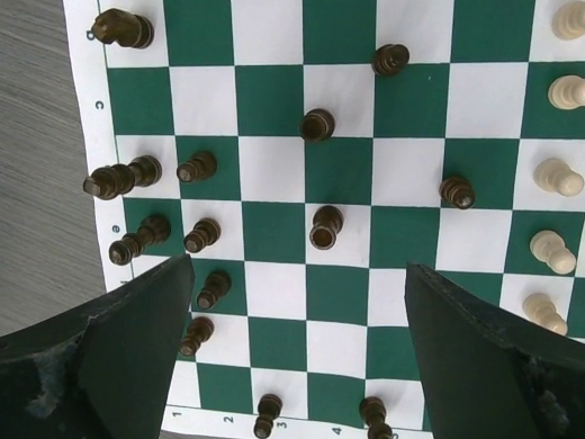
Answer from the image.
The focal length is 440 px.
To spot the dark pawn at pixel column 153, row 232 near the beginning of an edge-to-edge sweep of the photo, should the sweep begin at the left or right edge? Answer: left
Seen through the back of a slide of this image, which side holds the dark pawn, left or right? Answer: right
